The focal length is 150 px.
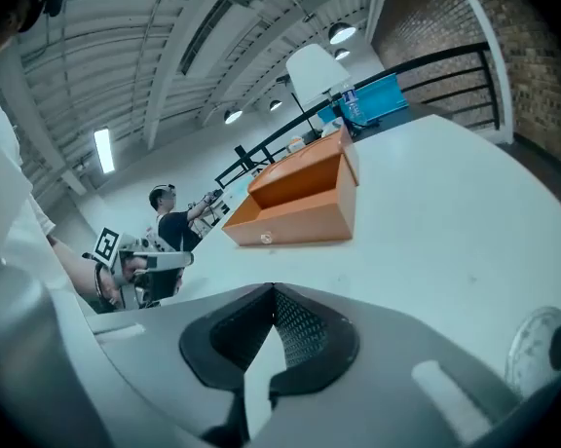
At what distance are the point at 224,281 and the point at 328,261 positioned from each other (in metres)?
0.183

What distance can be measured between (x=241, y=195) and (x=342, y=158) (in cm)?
40.7

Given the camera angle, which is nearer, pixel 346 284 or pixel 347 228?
pixel 346 284

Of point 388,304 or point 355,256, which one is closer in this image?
point 388,304

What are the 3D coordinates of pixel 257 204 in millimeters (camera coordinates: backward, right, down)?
(-367, -58, -51)

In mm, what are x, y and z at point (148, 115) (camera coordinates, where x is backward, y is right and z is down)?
(-1989, -2859, -2324)

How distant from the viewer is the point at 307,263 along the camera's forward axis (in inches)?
7.02

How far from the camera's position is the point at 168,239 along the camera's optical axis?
3.481ft

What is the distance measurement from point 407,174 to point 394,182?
0.026m

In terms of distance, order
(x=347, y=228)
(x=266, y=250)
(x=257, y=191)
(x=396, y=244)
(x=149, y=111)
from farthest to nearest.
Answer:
(x=149, y=111)
(x=257, y=191)
(x=266, y=250)
(x=347, y=228)
(x=396, y=244)

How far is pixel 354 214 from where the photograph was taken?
7.31 inches

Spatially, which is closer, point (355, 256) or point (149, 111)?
point (355, 256)

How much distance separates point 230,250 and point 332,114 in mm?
740

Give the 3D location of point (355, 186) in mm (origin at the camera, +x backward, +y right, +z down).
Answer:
(-222, 122, -60)

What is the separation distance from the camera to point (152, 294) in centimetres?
19.3

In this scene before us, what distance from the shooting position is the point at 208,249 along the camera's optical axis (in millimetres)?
407

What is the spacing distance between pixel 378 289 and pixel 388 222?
7.9 cm

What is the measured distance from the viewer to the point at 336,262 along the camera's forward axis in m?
0.155

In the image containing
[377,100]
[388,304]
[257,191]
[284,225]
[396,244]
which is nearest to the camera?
[388,304]

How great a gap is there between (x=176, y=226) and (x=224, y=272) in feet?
3.674

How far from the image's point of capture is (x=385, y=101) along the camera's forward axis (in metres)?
0.431

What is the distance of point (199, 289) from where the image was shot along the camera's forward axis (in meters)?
0.268

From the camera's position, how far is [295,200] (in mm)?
320
